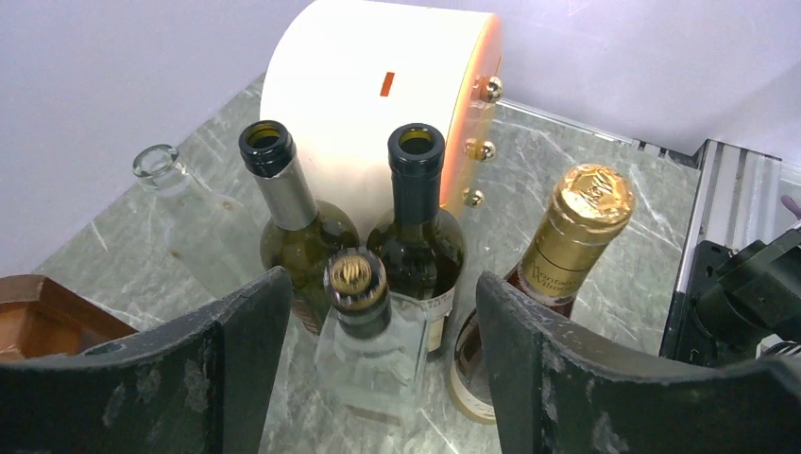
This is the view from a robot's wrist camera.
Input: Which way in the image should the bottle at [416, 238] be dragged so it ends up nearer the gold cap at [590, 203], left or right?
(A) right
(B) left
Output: (A) right
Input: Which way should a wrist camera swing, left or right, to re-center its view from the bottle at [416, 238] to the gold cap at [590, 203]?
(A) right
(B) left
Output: (A) right
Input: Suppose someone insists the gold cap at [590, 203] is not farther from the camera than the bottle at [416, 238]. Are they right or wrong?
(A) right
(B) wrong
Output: (A) right
